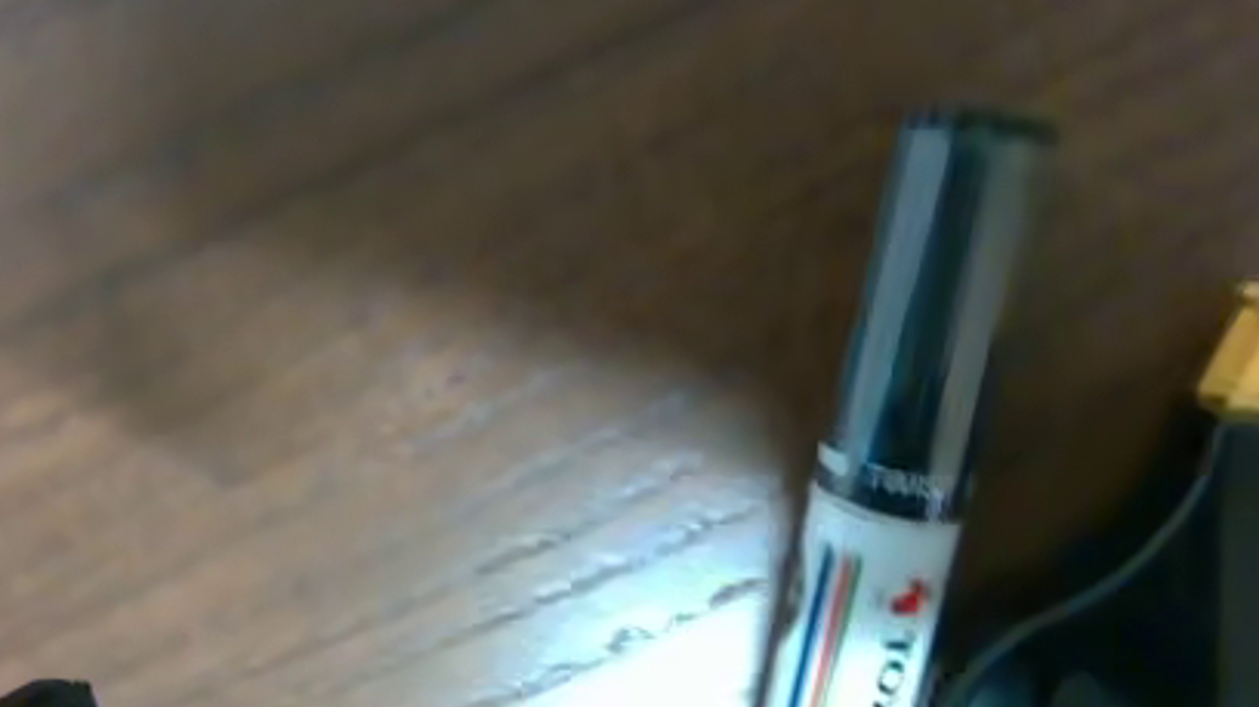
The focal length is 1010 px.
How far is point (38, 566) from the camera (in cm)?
13.2
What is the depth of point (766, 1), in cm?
10.0
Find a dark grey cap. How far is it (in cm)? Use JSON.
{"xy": [896, 452], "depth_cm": 9.5}
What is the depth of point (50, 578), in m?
0.133
